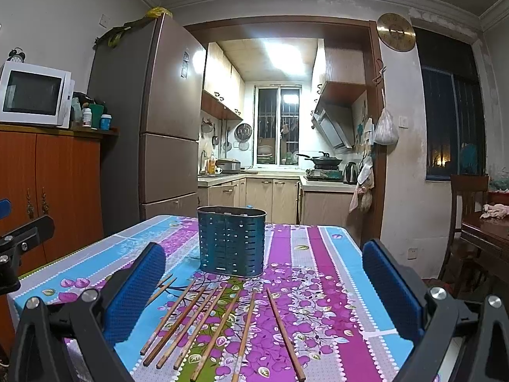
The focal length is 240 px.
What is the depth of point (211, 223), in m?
0.483
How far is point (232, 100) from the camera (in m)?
3.142
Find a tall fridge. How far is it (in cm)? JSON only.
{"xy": [147, 81], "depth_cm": 103.4}
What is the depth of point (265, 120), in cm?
392.5
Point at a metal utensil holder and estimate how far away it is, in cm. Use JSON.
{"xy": [231, 233], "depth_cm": 47.6}
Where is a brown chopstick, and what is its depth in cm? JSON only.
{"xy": [279, 321], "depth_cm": 32.8}
